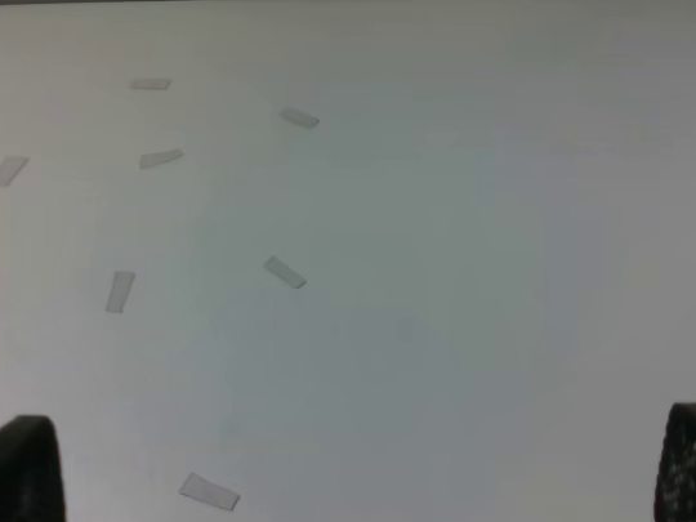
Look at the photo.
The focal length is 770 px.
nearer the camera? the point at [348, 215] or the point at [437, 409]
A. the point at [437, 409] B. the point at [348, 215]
A.
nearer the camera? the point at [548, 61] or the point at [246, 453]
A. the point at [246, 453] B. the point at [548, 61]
A.
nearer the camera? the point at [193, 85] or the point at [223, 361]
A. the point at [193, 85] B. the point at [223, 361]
B.
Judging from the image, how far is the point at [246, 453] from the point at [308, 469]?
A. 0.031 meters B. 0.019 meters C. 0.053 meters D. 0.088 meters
A.
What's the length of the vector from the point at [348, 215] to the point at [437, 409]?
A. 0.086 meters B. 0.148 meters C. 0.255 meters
B.
